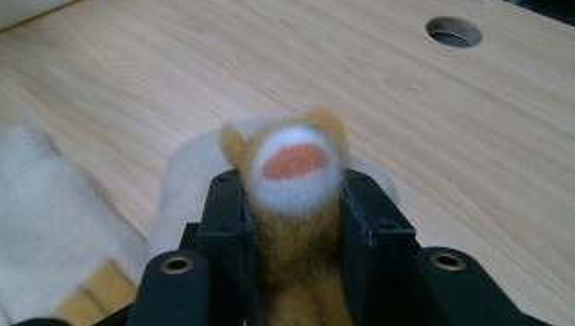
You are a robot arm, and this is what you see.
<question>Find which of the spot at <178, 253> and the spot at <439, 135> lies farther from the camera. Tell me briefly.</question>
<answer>The farther one is the spot at <439, 135>.</answer>
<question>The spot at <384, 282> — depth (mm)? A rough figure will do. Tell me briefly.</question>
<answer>That's 75 mm.</answer>
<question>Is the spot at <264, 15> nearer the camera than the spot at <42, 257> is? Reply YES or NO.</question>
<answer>NO</answer>
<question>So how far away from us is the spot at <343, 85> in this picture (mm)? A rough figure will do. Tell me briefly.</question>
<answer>I'd estimate 315 mm.</answer>
